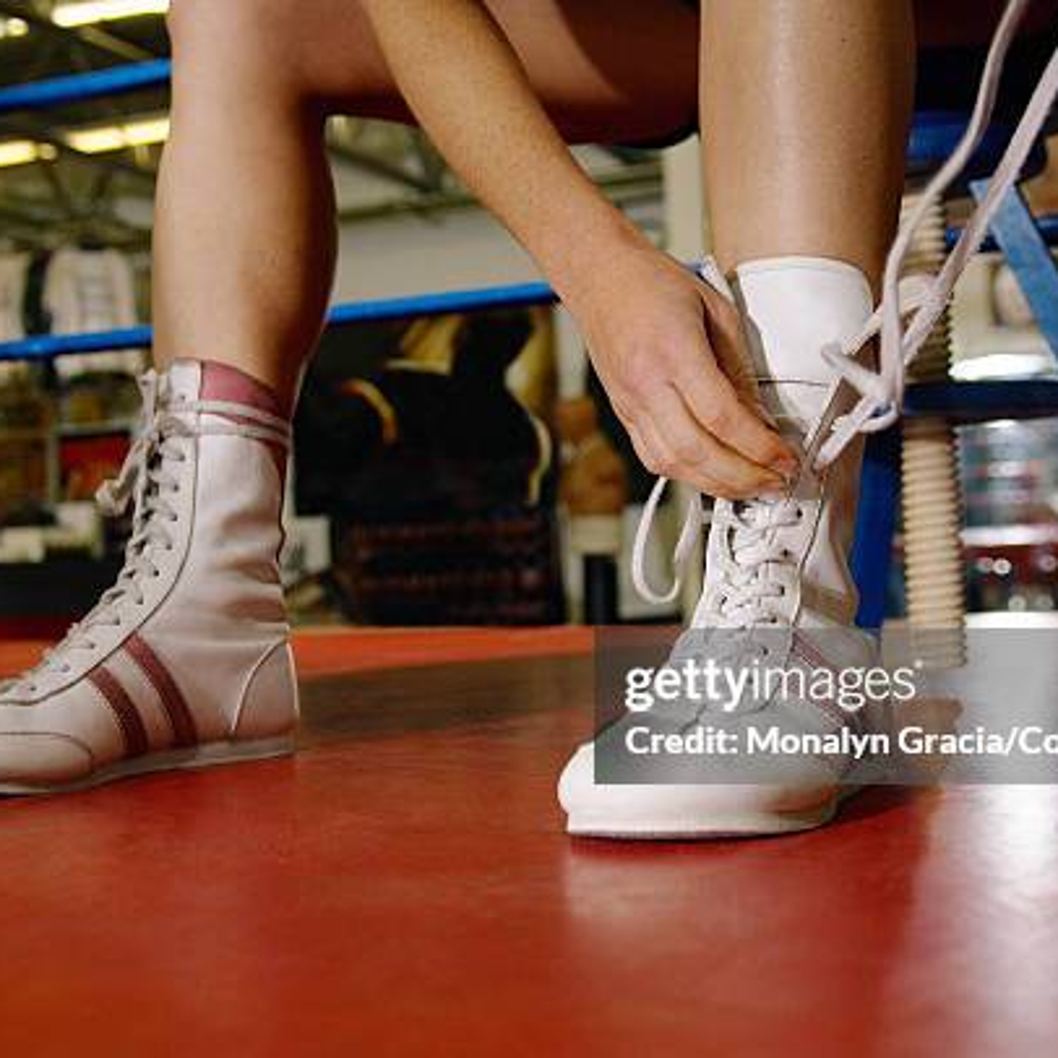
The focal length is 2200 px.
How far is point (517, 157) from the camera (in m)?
1.081
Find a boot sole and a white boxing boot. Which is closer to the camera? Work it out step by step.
Boot sole: pixel (95, 777), depth ≈ 124.4 cm
White boxing boot: pixel (757, 603), depth ≈ 108.2 cm
Depths: 108.2 < 124.4
Closer to the camera: white boxing boot
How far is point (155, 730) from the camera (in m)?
1.269
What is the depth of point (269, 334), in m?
1.336
